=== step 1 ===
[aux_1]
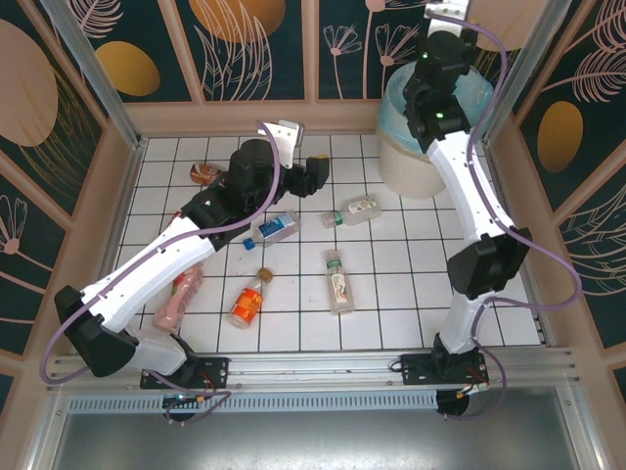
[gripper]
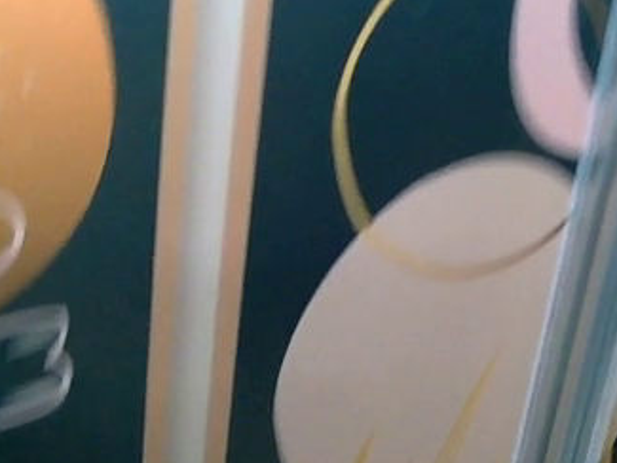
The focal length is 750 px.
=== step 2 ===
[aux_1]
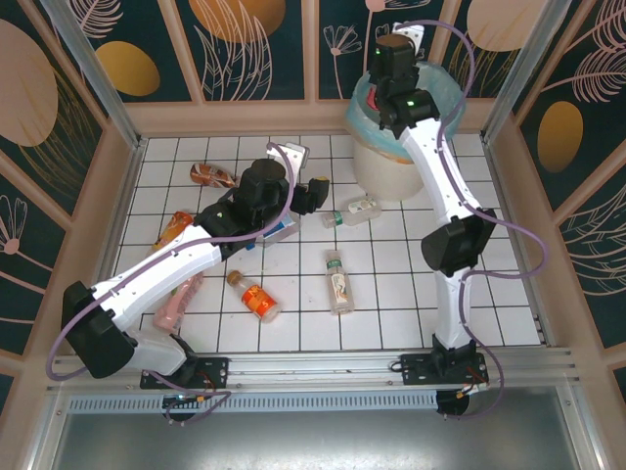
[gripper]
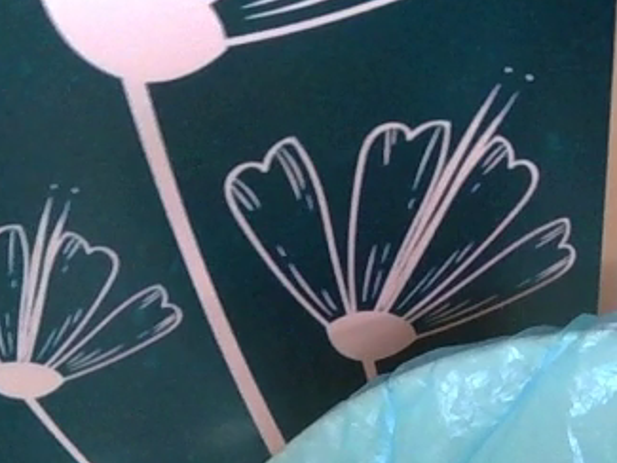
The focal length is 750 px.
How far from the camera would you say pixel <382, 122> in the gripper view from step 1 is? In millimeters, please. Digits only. 375
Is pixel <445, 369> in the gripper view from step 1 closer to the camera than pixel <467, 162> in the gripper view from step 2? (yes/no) no
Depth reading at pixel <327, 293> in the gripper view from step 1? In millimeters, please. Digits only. 389
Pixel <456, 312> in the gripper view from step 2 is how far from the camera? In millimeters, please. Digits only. 345
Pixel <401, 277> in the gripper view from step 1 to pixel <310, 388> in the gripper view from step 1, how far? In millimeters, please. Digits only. 77
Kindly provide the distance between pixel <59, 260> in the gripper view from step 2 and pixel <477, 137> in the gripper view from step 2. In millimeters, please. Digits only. 167
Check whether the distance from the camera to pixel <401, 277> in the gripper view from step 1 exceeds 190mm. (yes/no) yes
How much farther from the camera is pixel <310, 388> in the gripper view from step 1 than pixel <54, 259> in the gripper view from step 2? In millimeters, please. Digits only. 109
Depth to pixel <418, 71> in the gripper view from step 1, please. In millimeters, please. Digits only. 375
